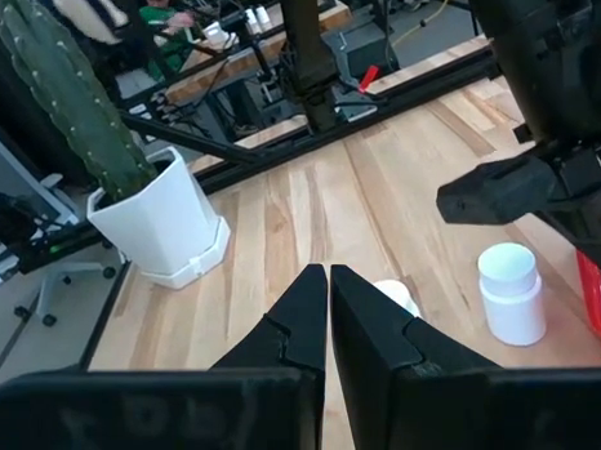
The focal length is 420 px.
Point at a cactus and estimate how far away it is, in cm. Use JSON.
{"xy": [53, 67], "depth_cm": 41.7}
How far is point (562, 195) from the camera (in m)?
0.197
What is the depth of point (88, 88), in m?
0.442
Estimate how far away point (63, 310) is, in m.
2.438
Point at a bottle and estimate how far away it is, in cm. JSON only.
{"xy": [508, 275], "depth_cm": 27.3}
